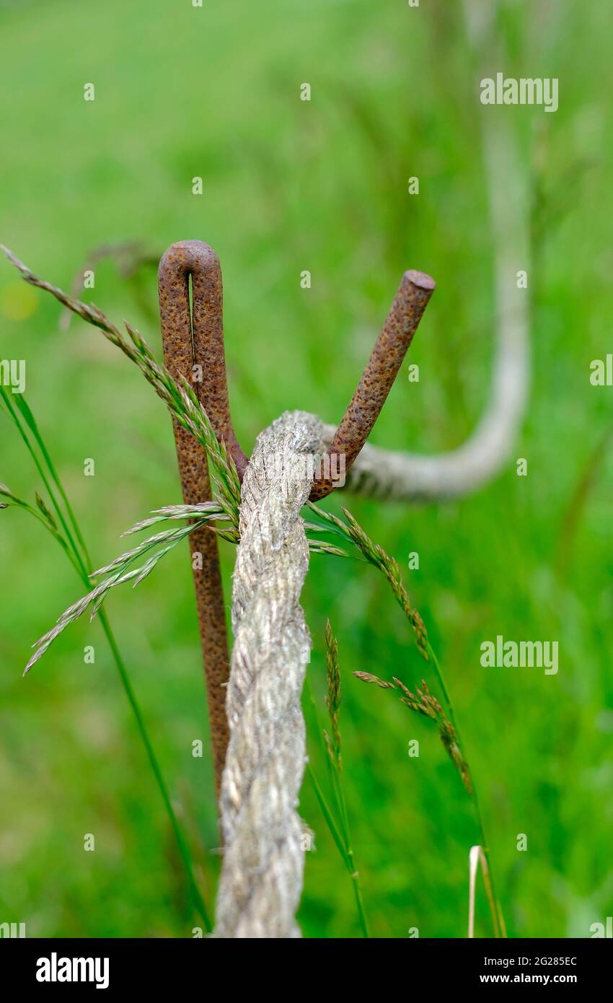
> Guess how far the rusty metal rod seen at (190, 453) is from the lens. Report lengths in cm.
It's roughly 42.1 cm from the lens.
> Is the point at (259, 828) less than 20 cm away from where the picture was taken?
no
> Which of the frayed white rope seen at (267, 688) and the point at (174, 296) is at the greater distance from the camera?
Looks like the point at (174, 296).
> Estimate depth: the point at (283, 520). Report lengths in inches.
14.9 in, roughly.
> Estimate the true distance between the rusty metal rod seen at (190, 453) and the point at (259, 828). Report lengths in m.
They're about 0.160 m apart.
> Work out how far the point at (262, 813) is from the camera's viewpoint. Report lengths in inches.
I'd say 12.3 in.
